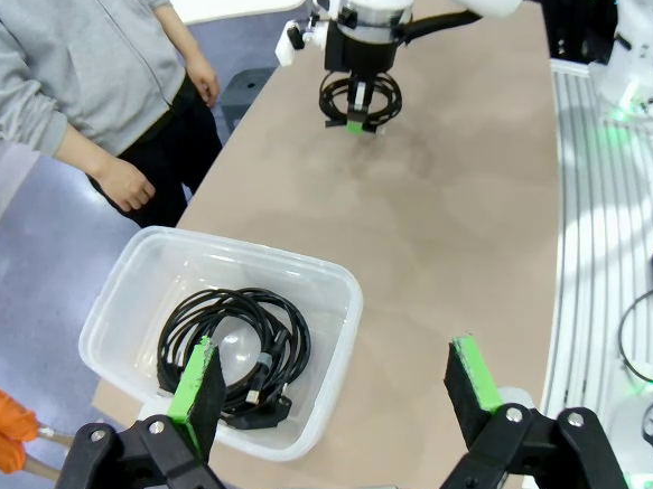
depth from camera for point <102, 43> 68.3cm
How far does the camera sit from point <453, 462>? 39.2cm
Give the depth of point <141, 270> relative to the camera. 52.0cm
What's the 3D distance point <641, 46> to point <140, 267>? 106.7cm
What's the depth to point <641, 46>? 62.6cm
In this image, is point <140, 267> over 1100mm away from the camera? no
